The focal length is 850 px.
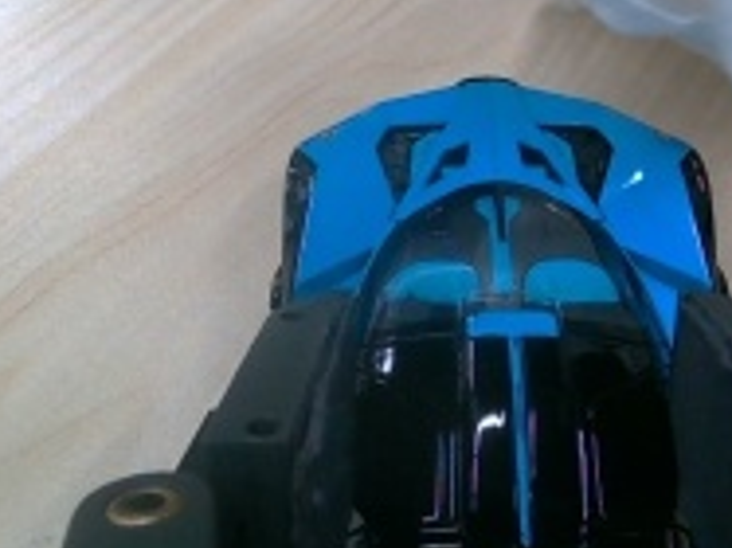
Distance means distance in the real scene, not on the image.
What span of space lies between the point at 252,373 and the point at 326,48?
117 millimetres

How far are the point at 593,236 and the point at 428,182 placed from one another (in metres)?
0.026

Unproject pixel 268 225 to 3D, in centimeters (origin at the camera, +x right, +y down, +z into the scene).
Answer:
(-1.8, -0.9, 16.0)

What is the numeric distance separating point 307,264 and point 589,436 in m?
0.043

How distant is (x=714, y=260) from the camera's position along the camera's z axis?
0.366 ft

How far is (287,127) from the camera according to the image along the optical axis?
0.172m

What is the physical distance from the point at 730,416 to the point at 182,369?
0.094 meters

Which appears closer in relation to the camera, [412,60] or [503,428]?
[503,428]

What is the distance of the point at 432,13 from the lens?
18.8 centimetres

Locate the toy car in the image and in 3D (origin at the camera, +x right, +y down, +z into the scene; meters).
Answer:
[495,354], at (0.014, 0.009, 0.091)

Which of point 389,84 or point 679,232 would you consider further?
point 389,84

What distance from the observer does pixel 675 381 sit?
0.296 ft

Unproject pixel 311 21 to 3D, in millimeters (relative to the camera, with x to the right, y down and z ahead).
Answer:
(-11, -54, 188)

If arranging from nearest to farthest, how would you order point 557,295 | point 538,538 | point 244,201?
point 538,538 < point 557,295 < point 244,201

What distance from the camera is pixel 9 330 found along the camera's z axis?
0.493 feet

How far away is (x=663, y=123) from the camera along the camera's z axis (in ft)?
0.554

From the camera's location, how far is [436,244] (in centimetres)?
11.3

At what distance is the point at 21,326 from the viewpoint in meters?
0.151
